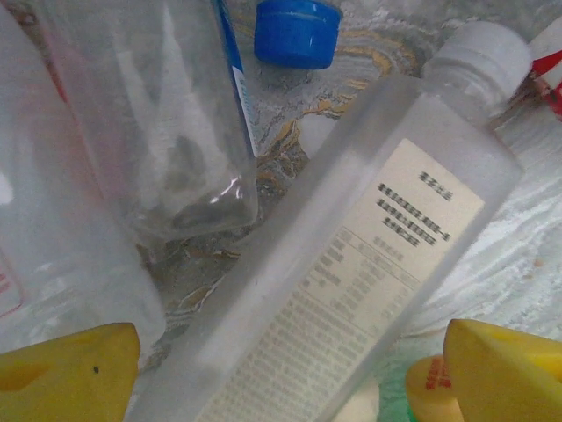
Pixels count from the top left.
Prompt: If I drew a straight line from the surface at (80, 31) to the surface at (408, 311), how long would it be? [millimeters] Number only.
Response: 128

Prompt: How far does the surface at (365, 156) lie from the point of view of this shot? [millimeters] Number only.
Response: 101

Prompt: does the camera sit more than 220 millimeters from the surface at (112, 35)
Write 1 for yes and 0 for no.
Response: 0

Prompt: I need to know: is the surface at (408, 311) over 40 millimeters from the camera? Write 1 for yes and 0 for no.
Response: 1

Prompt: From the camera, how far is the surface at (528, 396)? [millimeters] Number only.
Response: 62

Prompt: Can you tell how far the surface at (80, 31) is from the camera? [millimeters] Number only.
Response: 98

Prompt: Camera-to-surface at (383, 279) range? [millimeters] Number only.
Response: 103

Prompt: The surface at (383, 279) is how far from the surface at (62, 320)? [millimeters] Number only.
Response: 92

